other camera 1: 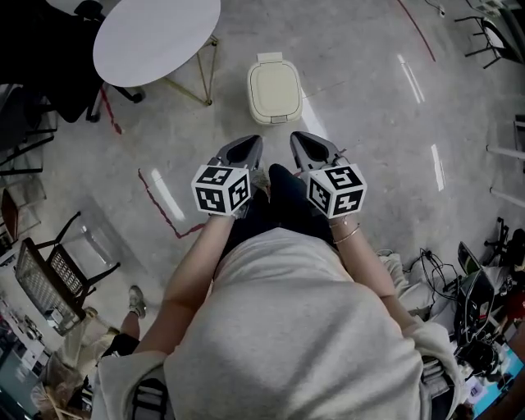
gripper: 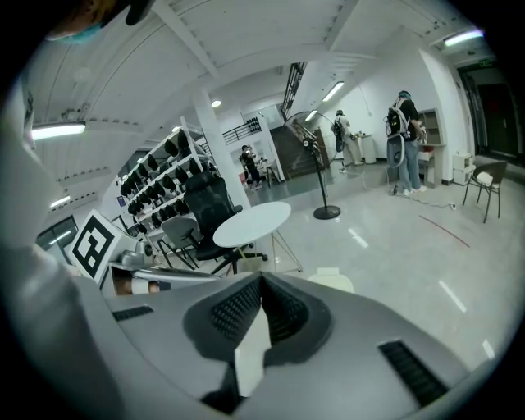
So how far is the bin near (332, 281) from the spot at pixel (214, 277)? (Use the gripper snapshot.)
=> Roughly 52.4 centimeters
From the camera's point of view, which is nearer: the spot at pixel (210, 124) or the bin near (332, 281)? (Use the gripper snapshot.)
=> The bin near (332, 281)
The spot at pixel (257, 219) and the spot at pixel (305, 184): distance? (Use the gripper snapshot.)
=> Roughly 226.4 centimeters
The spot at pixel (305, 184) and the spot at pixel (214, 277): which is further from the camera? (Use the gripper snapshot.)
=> The spot at pixel (305, 184)
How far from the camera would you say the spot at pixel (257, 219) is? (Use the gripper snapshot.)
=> Roughly 71.4 centimeters
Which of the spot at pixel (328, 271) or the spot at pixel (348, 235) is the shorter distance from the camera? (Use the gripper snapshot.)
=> The spot at pixel (328, 271)
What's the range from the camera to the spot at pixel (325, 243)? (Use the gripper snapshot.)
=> Roughly 123.5 centimeters
